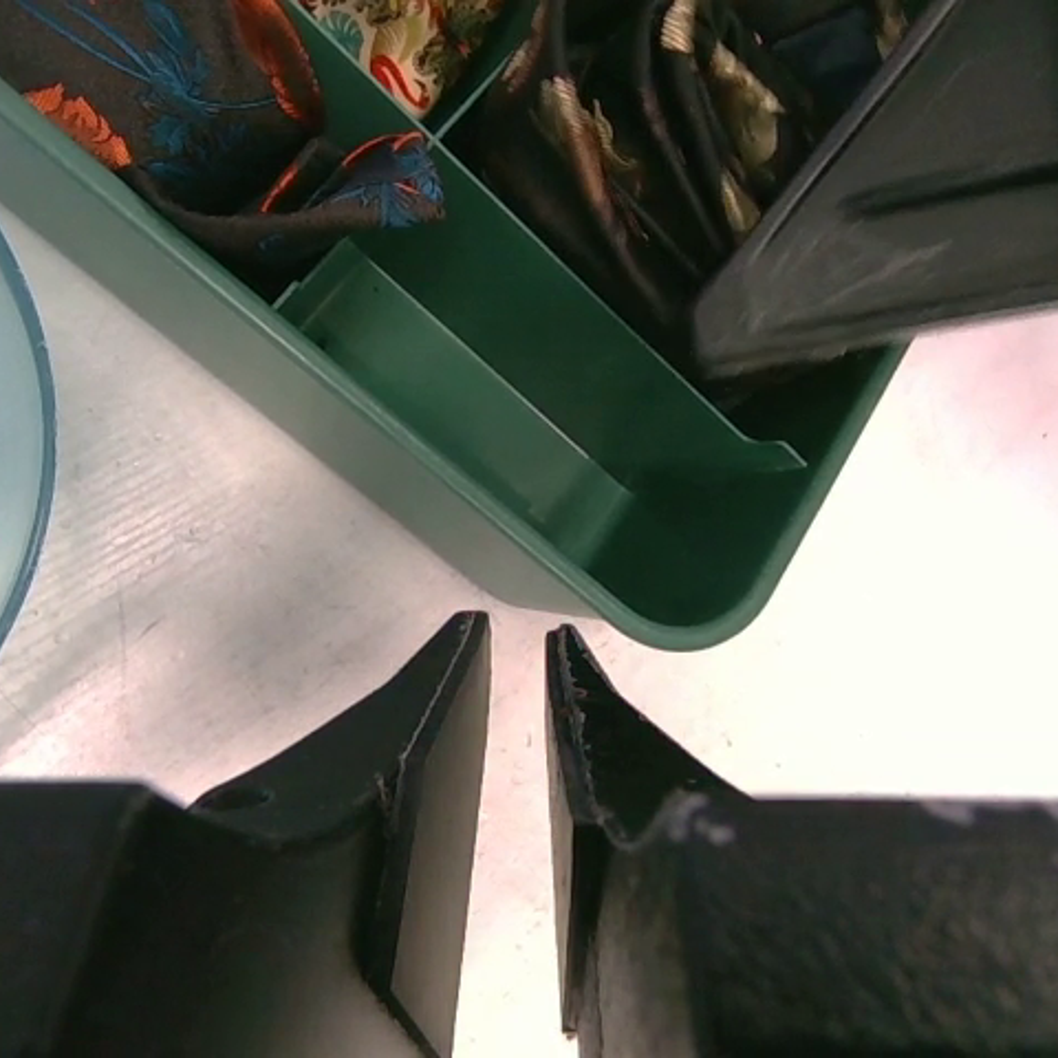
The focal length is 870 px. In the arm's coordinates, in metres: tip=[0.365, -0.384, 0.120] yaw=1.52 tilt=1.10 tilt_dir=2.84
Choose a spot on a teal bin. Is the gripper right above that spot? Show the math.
Teal bin: pixel (439, 362)
Going straight down, the gripper lands at: (370, 650)
Offset right in the image ~ 0.016 m
Offset up in the image ~ 0.083 m
Image right, in the arm's axes = (cos(yaw), sin(yaw)) = (cos(1.52), sin(1.52)) = (0.051, 0.999)
Image up, in the arm's axes = (-sin(yaw), cos(yaw)) = (-0.999, 0.051)
Move = offset right * image right + offset up * image up = 0.016 * (0.051, 0.999) + 0.083 * (-0.999, 0.051) = (-0.082, 0.020) m
New position = tip + move = (0.365, -0.384) + (-0.082, 0.020) = (0.283, -0.364) m
Length of the move = sqrt((-0.082)**2 + 0.020**2) = 0.084 m
Lined up (within 0.02 m)? 0.084 >= 0.02, so no
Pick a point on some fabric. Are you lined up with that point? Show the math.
Fabric: pixel (192, 98)
Going straight down, the gripper lands at: (370, 650)
Offset right in the image ~ -0.058 m
Offset up in the image ~ 0.108 m
Image right, in the arm's axes = (cos(yaw), sin(yaw)) = (cos(1.52), sin(1.52)) = (0.051, 0.999)
Image up, in the arm's axes = (-sin(yaw), cos(yaw)) = (-0.999, 0.051)
Move = offset right * image right + offset up * image up = -0.058 * (0.051, 0.999) + 0.108 * (-0.999, 0.051) = (-0.111, -0.052) m
New position = tip + move = (0.365, -0.384) + (-0.111, -0.052) = (0.254, -0.436) m
Length of the move = sqrt((-0.111)**2 + (-0.052)**2) = 0.123 m
Lined up (within 0.02 m)? 0.123 >= 0.02, so no
